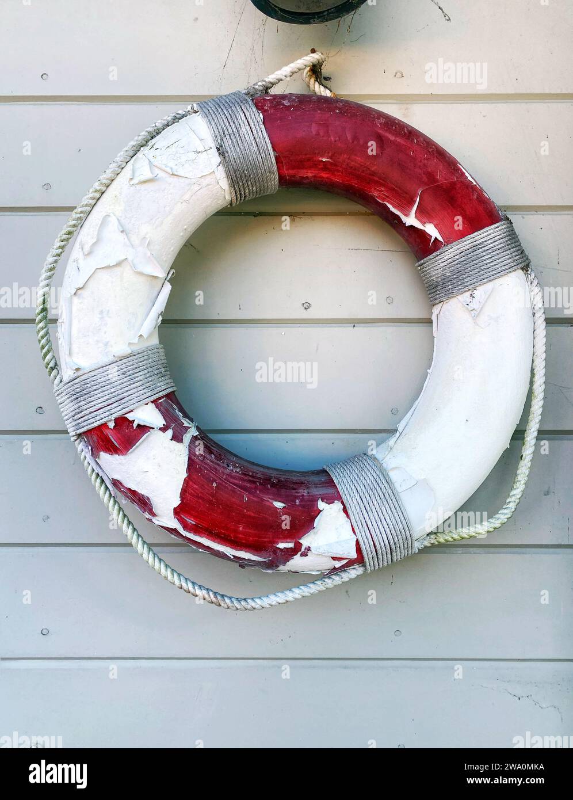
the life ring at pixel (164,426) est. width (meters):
0.72
